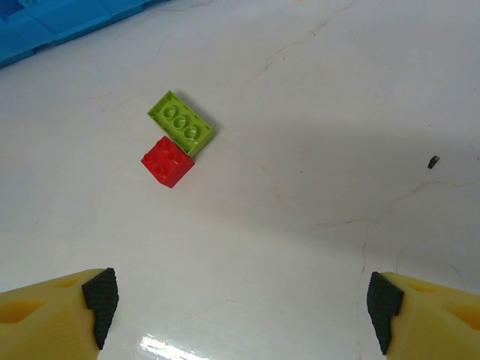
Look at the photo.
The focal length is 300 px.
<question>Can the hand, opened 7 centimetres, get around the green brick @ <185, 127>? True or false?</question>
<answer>true</answer>
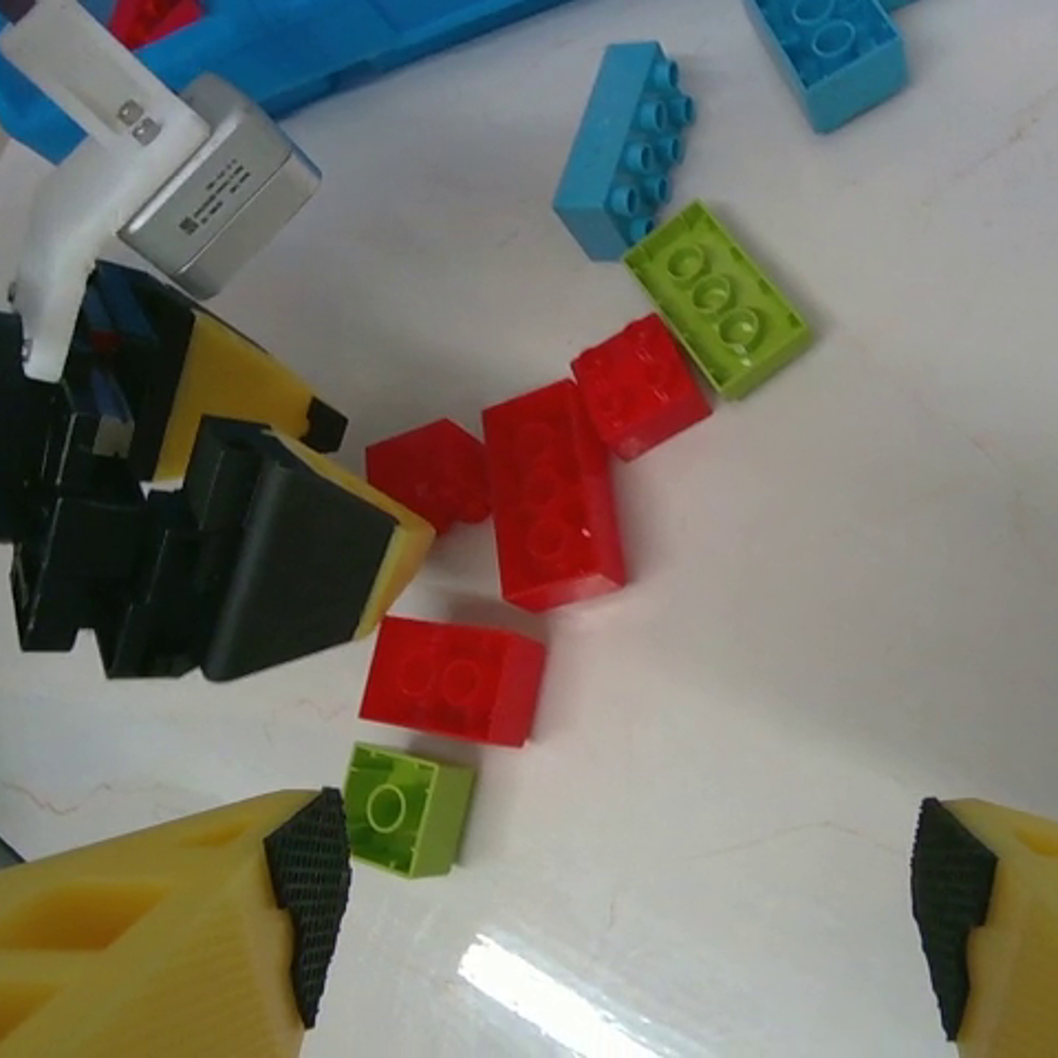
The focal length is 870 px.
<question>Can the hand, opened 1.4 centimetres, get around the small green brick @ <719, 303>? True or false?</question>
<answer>false</answer>
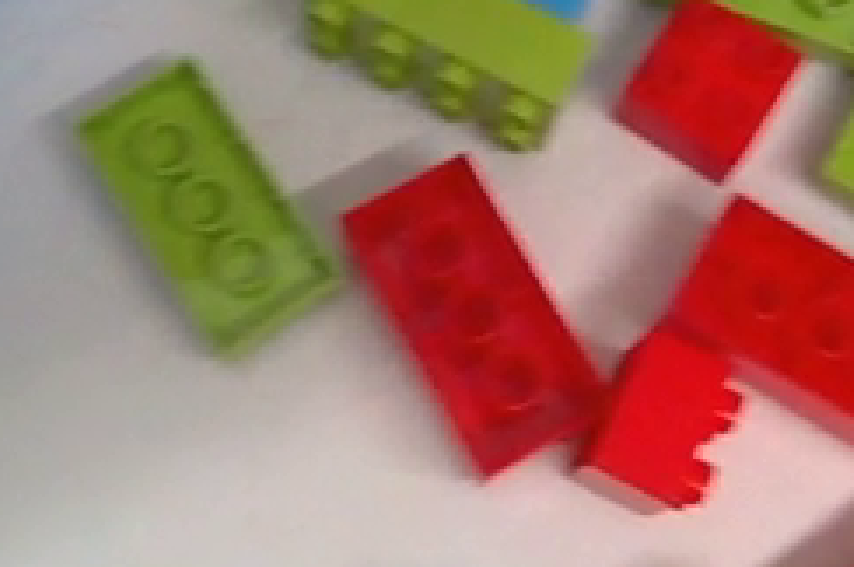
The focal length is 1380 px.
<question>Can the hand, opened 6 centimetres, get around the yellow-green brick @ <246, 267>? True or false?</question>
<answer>true</answer>
